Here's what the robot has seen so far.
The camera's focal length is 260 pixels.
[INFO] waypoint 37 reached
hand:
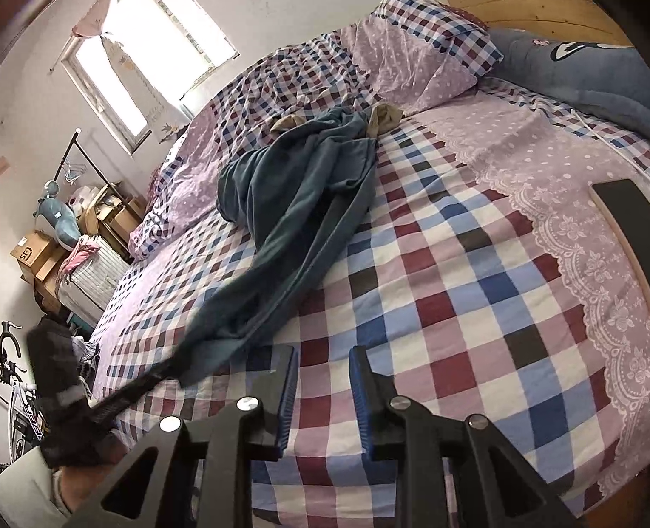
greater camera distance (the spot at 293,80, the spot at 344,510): the spot at 293,80
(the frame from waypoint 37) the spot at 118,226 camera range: 49.0 inches
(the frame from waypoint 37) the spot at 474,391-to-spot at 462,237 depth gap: 3.0 inches
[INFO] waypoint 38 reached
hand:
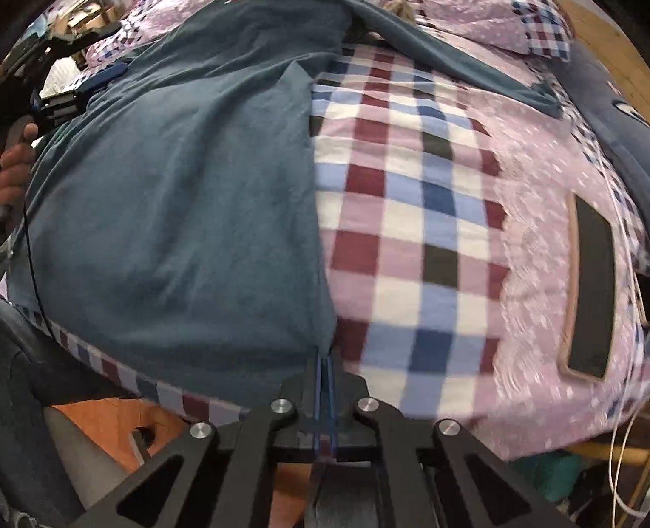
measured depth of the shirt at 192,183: 6.1 inches
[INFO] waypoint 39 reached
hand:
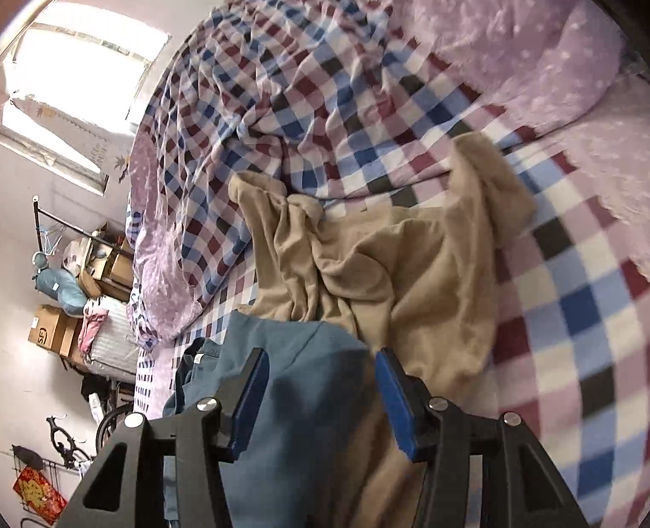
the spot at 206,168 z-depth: 13.8 inches
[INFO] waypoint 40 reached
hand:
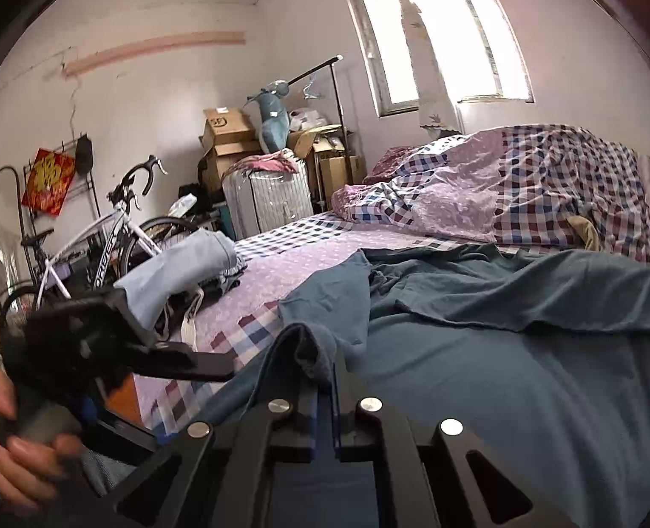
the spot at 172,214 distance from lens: 54.4 inches
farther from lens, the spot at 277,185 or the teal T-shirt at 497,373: the spot at 277,185
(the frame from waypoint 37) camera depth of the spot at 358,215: 11.3 inches
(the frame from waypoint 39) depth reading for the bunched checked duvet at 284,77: 11.6 inches
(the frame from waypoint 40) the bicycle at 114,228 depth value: 40.4 inches
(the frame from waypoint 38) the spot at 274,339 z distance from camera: 4.7 inches
